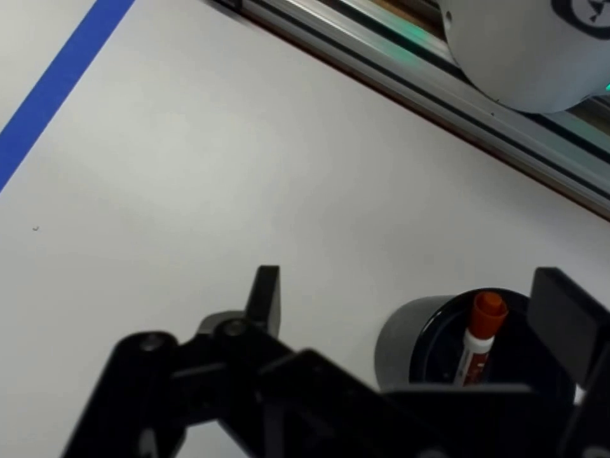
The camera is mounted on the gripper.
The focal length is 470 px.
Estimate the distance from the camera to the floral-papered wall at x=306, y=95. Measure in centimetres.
The camera can't see the floral-papered wall from here.
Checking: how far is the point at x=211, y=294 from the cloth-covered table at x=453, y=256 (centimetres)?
I can't tell, because I don't see any cloth-covered table.
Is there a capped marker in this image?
Yes
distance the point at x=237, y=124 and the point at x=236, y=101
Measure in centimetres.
~1.9cm
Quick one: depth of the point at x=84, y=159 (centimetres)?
Looks like 34.5cm.
